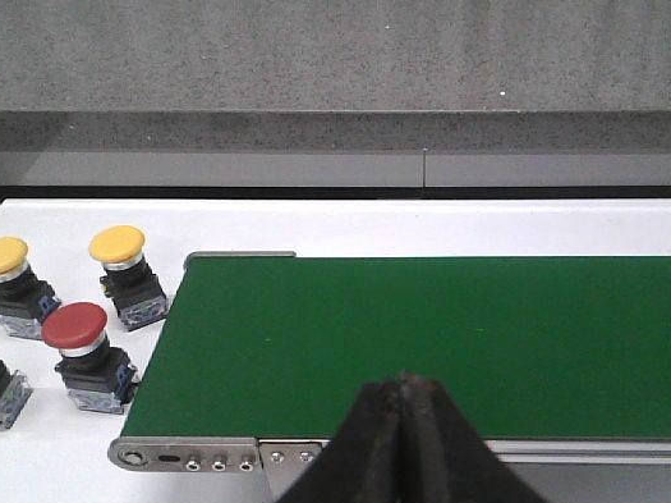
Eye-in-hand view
> In the real world, how wide is the red button? [cm]
about 4 cm
